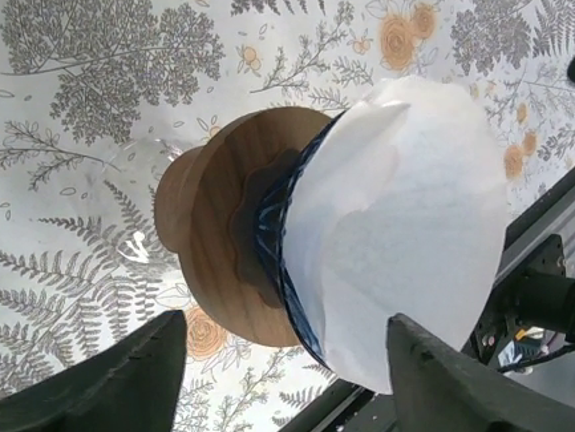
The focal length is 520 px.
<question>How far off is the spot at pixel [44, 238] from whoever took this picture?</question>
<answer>~29.2 centimetres.</answer>
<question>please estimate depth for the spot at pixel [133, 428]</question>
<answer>~9.9 centimetres.</answer>
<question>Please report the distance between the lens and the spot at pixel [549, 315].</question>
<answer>~55.1 centimetres.</answer>
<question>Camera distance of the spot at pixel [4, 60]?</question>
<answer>~27.6 centimetres.</answer>
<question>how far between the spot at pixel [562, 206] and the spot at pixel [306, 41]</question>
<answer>~44.5 centimetres.</answer>
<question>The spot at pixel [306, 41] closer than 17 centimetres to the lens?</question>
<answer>No.</answer>
